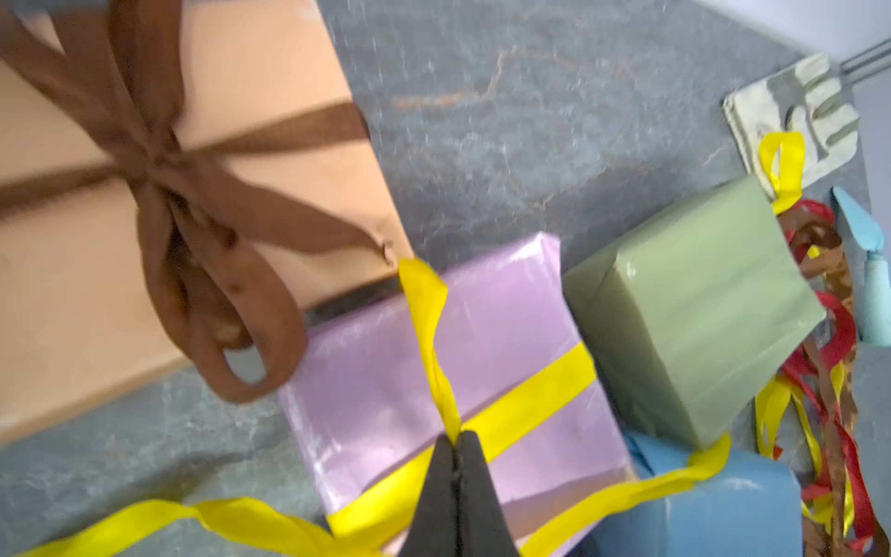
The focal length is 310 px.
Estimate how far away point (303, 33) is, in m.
0.141
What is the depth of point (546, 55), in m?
0.275
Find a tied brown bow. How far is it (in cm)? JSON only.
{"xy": [224, 302], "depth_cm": 11.7}
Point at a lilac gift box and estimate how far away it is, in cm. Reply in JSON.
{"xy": [360, 411], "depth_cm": 11.9}
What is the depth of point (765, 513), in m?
0.190
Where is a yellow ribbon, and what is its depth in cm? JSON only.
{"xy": [787, 142], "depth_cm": 34.8}
